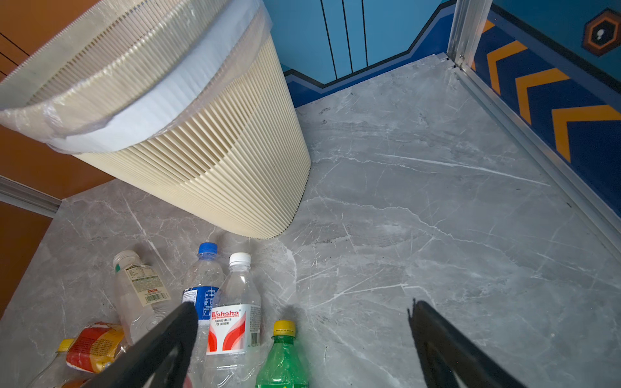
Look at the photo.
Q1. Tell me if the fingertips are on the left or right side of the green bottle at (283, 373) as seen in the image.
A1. right

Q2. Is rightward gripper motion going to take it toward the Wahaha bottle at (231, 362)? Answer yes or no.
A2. no

